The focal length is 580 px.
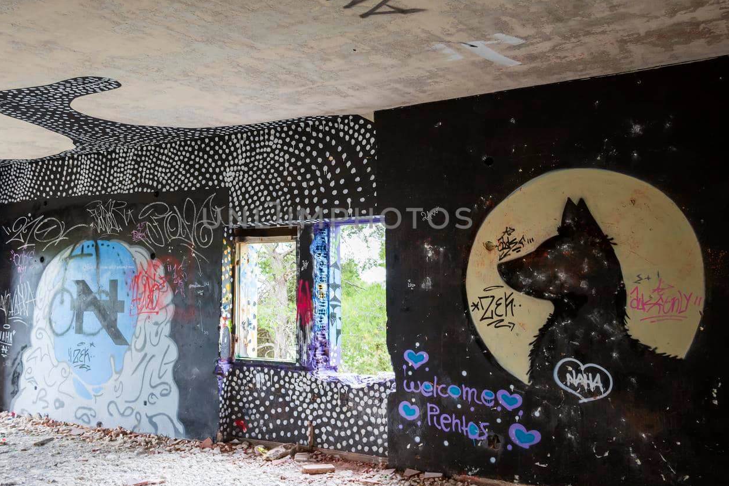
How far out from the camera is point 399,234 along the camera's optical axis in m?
4.93

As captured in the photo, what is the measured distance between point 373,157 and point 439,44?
1.67m

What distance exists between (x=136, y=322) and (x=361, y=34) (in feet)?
14.2

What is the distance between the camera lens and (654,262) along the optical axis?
404 centimetres

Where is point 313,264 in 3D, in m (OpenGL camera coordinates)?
(-0.48, -0.20, -5.31)

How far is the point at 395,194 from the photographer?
4.95 meters

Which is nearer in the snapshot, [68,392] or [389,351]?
[389,351]

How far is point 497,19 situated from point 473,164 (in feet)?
5.19

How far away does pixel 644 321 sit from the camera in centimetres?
405

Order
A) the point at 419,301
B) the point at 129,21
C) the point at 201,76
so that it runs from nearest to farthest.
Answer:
the point at 129,21, the point at 201,76, the point at 419,301

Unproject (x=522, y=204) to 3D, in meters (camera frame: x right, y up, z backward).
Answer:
(1.20, 0.29, -4.43)

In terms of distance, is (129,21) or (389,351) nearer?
(129,21)

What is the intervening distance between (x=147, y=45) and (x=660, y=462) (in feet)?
14.0

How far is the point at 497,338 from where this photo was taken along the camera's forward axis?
4473 mm

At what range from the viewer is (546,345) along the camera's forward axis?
4.31m

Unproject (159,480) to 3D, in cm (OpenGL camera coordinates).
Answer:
(-169, -195, -475)

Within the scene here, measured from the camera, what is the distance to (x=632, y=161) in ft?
13.5

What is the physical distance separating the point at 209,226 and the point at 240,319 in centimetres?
100

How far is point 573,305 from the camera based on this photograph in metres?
4.24

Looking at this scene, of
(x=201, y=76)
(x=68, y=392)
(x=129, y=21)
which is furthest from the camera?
(x=68, y=392)

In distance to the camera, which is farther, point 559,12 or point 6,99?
point 6,99

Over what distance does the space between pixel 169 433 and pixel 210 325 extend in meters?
1.23

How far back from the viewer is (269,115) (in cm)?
507
